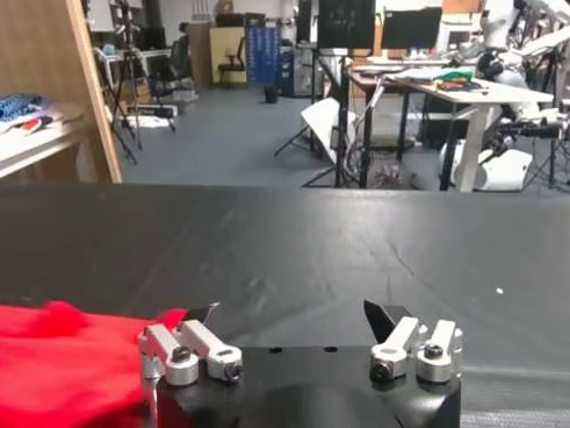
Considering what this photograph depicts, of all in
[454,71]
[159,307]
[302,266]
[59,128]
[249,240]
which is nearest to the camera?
[159,307]

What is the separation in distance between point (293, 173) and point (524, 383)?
107.09 inches

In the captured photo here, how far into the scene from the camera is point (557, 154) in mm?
3068

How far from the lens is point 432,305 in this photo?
1.166 feet

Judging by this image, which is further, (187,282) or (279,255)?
(279,255)

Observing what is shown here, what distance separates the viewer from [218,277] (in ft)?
1.30

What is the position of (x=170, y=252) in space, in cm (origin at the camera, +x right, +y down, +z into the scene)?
(-13.4, 4.5, 44.0)

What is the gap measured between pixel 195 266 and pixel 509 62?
7.607 ft

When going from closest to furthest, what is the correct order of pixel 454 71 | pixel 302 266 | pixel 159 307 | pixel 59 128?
pixel 159 307, pixel 302 266, pixel 59 128, pixel 454 71

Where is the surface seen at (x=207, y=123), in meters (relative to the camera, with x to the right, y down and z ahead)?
(-0.916, -1.051, 4.477)

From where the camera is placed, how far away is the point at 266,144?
3.66 metres

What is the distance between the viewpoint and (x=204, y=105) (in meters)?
5.50

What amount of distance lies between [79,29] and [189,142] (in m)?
2.92

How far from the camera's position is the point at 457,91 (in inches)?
56.70

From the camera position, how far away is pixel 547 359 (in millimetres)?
296

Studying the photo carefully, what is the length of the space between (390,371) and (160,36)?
6.75 metres

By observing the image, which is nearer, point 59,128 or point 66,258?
point 66,258

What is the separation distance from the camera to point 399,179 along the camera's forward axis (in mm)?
2769

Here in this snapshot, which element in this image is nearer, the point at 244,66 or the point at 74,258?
the point at 74,258

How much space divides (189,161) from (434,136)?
2.25 m

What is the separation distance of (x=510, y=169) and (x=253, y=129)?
2568 mm

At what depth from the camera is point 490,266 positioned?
409 mm

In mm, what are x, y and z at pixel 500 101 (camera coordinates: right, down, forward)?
(722, -374, 1294)
